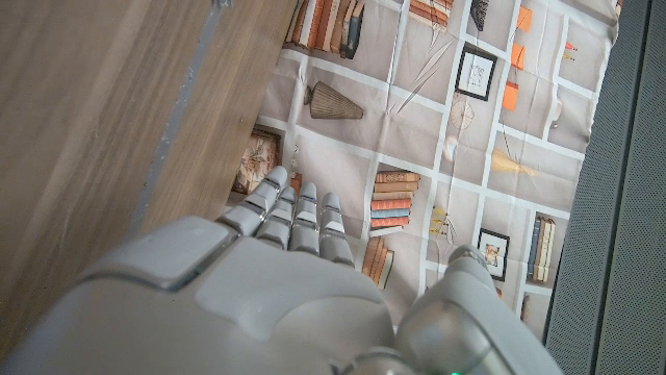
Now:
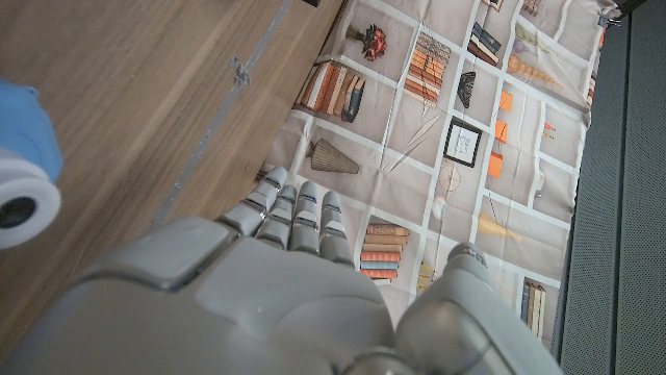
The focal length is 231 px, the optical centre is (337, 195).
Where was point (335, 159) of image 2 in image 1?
[337, 104]
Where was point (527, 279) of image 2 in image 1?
[538, 214]
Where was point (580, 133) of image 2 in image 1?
[603, 52]
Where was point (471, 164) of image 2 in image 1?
[485, 97]
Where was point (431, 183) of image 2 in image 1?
[442, 122]
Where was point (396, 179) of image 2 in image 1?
[405, 121]
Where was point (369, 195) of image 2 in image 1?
[376, 141]
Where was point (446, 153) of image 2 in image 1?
[458, 87]
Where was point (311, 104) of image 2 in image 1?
[304, 41]
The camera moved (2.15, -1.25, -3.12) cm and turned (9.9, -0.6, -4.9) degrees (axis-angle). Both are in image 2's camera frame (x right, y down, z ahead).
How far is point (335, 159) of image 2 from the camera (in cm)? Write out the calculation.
In image 1: (337, 104)
Lens distortion: small, but non-square pixels can throw off triangulation
Depth ≈ 56.5 cm
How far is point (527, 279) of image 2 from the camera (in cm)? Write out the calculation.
In image 1: (538, 214)
Lens distortion: small
Without the rotation = (538, 214) rotated by (-9.9, 0.6, 4.9) degrees = (546, 274)
Disparity in x = 546 - 527 = 19 px
Pixels from centre = 546 - 337 = 209 px
Depth = (focal length × move right - pixels from centre × move ahead) / disparity = (231 × 2.15 - 209 × (-3.12)) / 19 = (496.65 - (-652.08)) / 19 = 1148.73 / 19 = 60.5 cm
